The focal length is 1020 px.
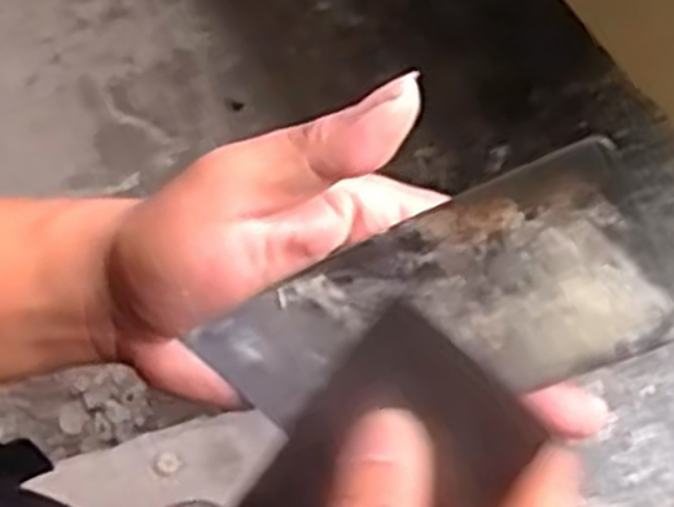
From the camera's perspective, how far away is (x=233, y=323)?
316 millimetres

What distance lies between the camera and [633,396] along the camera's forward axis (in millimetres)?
1398

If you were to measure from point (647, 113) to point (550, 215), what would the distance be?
1.37 metres

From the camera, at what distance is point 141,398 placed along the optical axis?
5.162 ft

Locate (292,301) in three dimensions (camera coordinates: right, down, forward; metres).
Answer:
(-0.014, 0.015, 0.313)

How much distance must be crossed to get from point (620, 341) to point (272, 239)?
0.366 feet

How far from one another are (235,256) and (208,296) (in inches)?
0.60

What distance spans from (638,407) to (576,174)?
117.4cm

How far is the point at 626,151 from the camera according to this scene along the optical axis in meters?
1.61

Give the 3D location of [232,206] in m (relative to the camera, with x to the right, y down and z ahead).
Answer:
(-0.029, -0.013, 0.279)

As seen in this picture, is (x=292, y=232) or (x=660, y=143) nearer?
(x=292, y=232)

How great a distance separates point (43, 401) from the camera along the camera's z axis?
1.57 metres

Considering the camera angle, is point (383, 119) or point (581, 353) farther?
point (581, 353)

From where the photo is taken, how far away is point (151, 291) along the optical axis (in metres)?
0.29

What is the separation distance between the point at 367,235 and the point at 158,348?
0.07 meters

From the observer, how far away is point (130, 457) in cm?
137.9

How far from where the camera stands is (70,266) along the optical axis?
0.31 meters

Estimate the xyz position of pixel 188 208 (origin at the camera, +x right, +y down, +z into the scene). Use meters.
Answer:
(-0.041, -0.013, 0.281)

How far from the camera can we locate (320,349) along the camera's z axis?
1.056 ft

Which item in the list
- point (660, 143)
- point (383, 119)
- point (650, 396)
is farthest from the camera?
point (660, 143)

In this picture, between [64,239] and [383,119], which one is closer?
[383,119]

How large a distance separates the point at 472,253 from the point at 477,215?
0.040 ft

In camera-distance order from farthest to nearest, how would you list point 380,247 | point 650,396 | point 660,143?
1. point 660,143
2. point 650,396
3. point 380,247
